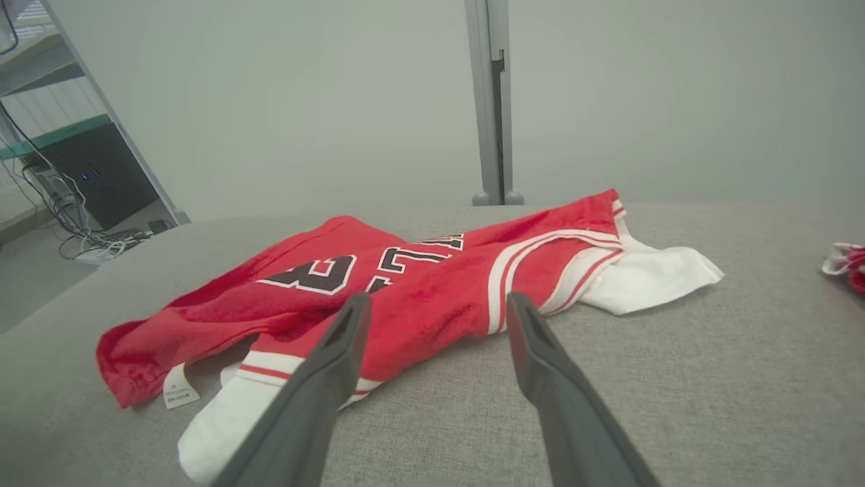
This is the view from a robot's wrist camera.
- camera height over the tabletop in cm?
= 18
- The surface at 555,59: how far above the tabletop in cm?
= 13
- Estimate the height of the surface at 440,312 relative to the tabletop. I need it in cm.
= 4
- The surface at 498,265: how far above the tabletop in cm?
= 4
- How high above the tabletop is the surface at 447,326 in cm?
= 3
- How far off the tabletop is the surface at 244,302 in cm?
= 5
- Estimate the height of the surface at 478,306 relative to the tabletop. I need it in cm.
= 4
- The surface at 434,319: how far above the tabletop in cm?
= 4
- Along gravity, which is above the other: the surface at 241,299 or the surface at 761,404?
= surface at 241,299
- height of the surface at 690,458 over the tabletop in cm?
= 0
